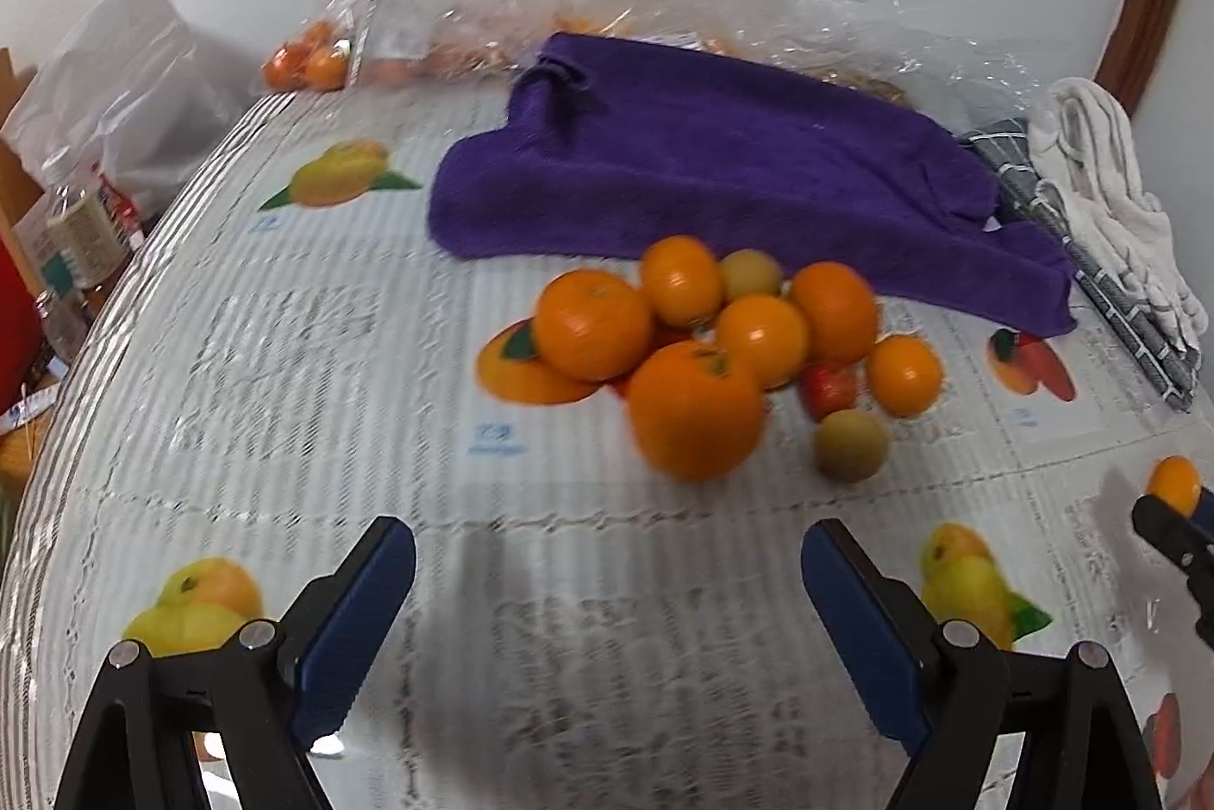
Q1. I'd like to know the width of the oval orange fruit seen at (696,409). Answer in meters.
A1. 0.039 meters

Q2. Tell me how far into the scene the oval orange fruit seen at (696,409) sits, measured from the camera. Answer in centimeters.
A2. 14.4 centimeters

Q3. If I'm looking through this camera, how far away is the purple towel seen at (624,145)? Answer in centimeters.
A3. 28.1 centimeters

